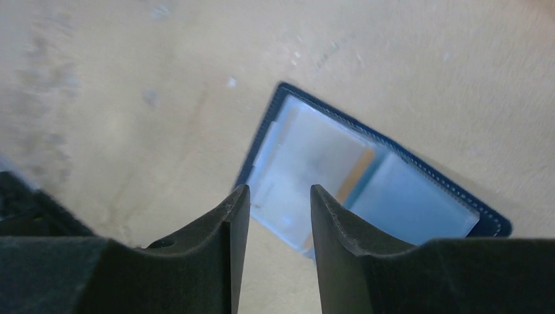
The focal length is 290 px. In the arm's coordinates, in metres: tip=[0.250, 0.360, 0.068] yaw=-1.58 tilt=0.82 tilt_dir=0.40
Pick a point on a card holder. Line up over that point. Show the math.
Card holder: pixel (315, 147)
Spot straight below the gripper: (310, 172)
Offset right in the picture: about 0.003 m
Offset up in the picture: about 0.018 m
Picture right, in the arm's axes = (cos(yaw), sin(yaw)) = (cos(-1.58), sin(-1.58)) = (-0.009, -1.000)
Picture up, in the arm's axes = (-sin(yaw), cos(yaw)) = (1.000, -0.009)
Move = offset right * picture right + offset up * picture up = 0.003 * (-0.009, -1.000) + 0.018 * (1.000, -0.009) = (0.018, -0.003) m
New position = tip + move = (0.250, 0.360) + (0.018, -0.003) = (0.268, 0.357) m
Distance to move = sqrt(0.018^2 + (-0.003)^2) = 0.018 m
Lined up before moving (within 0.02 m)? 0.018 < 0.02, so yes
